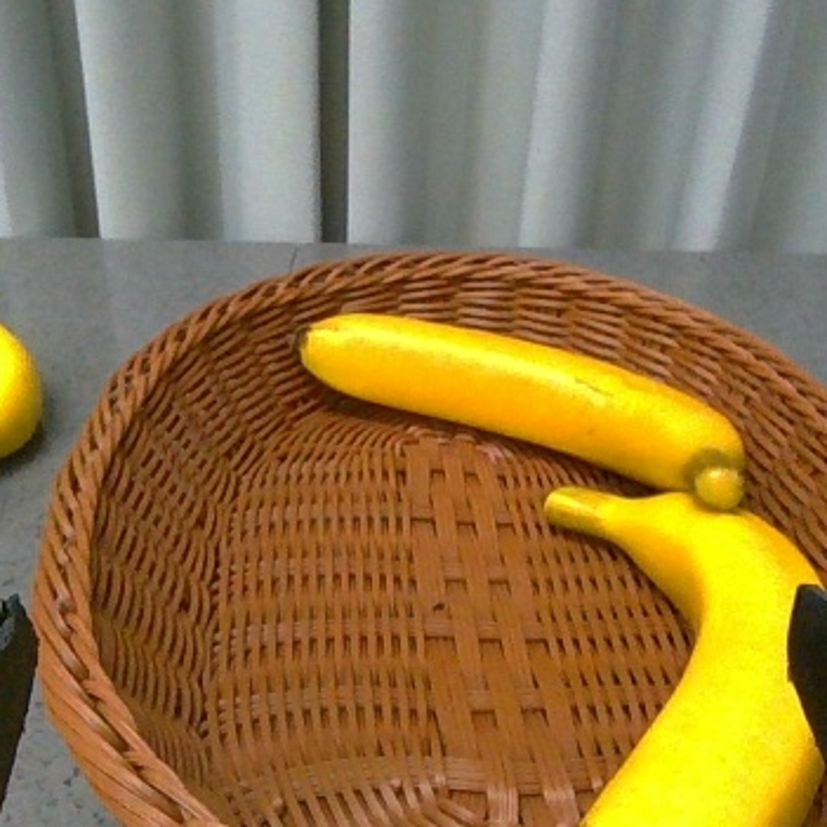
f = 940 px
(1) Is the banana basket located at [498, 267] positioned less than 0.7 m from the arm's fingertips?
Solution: Yes.
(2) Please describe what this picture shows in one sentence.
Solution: The picture shows a brown woven basket holding two yellow bananas on a grey speckled surface, with a partly visible yellow object to the left and pale curtains behind.
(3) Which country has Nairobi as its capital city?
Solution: Nairobi is the capital city of Kenya.
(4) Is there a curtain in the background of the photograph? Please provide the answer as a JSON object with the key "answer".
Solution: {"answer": "yes"}
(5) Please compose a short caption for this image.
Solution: Yellow fruit rests in a brown wicker basket on a grey surface.
